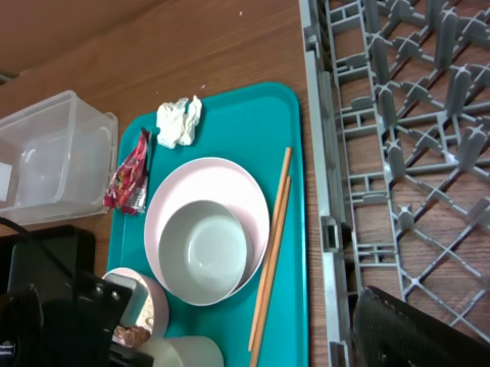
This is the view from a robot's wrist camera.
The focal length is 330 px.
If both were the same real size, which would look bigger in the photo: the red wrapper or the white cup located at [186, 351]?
the white cup
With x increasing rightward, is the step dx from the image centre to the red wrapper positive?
no
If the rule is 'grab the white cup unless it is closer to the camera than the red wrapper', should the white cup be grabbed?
no
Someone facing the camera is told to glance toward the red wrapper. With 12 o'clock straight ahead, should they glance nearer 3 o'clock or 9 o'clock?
3 o'clock
